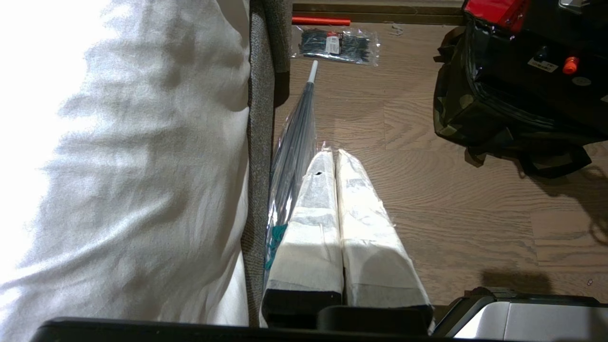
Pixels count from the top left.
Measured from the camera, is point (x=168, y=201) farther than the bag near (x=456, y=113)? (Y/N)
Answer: N
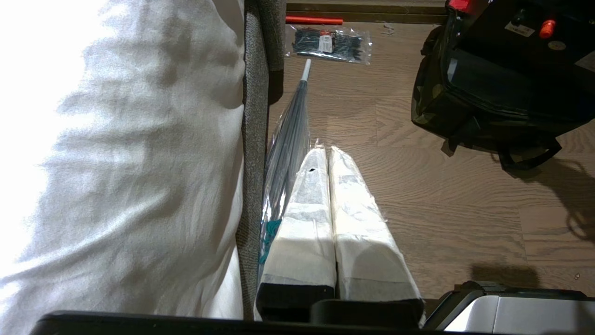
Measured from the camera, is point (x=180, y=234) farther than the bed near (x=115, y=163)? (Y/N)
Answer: Y
